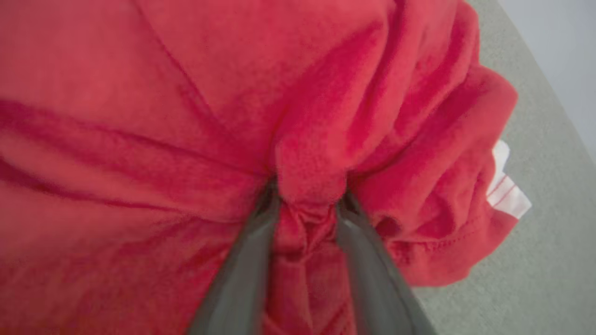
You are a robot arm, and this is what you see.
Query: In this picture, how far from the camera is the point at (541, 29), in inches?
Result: Approx. 4.8 inches
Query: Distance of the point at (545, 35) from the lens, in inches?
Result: Approx. 4.8 inches
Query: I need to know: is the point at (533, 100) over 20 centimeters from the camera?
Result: No
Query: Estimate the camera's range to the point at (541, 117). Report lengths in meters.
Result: Approx. 0.108 meters
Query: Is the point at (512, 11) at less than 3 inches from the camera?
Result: No
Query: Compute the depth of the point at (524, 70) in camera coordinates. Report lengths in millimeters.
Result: Approx. 110 millimeters
